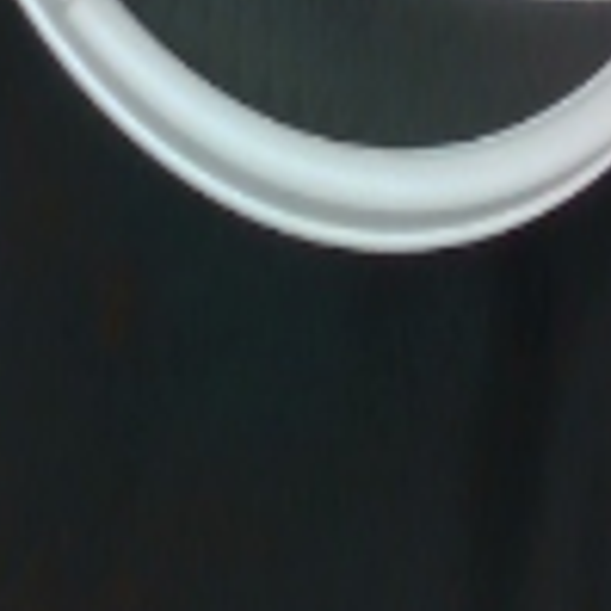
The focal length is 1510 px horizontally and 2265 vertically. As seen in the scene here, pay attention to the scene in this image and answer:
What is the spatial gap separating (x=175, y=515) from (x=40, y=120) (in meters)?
0.093

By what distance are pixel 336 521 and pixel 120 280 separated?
0.084m

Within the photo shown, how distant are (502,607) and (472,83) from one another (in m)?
0.110

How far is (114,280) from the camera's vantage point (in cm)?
47.0

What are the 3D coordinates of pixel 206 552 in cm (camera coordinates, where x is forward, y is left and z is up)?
(46.4, 3.0, -5.0)

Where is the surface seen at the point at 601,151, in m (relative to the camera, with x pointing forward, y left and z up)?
(0.495, -0.095, 0.033)

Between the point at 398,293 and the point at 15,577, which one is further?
the point at 398,293

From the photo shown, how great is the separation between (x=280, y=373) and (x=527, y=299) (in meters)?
0.084

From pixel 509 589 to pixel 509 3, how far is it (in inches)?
4.89

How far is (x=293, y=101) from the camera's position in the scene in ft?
1.541

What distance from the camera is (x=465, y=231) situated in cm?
48.7

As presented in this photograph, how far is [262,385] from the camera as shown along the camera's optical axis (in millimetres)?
475

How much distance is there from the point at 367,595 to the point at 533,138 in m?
0.110

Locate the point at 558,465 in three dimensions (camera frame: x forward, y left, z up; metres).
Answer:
(0.491, -0.080, -0.034)

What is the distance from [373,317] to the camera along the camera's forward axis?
1.595ft

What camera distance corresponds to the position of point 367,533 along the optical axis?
1.559 ft

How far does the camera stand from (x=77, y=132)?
47.4 cm

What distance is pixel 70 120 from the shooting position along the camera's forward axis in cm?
47.5

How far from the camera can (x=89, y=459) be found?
1.511 ft
